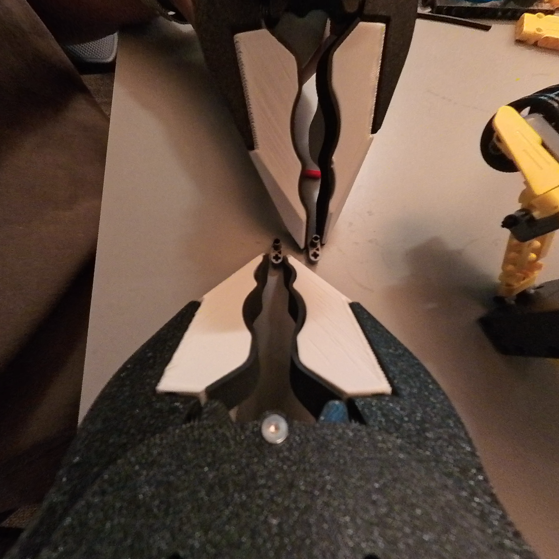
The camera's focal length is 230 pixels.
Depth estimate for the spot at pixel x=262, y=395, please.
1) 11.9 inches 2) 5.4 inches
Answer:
2)
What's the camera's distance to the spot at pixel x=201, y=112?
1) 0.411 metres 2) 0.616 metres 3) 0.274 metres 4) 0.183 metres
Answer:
4)
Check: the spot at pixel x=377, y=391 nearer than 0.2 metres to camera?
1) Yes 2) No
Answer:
1)
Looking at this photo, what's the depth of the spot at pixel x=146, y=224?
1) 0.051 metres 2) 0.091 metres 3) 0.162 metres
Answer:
3)
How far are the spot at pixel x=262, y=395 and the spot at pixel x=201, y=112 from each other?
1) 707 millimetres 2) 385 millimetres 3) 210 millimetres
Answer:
3)
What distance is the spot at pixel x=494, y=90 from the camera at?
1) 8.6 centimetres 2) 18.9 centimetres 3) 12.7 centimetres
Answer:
2)
